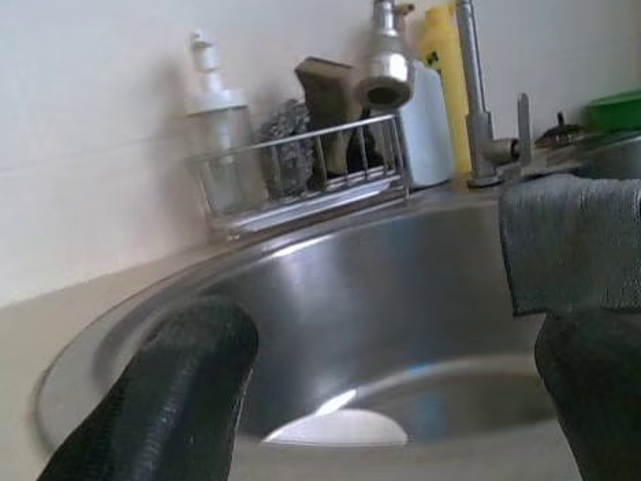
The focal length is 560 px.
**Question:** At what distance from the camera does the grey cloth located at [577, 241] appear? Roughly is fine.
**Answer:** 440 millimetres.

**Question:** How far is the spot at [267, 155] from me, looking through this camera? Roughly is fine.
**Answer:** 524 millimetres.

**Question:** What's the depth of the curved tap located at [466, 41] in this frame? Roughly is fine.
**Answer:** 539 millimetres.

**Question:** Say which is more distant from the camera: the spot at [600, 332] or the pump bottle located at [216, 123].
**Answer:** The pump bottle located at [216, 123].

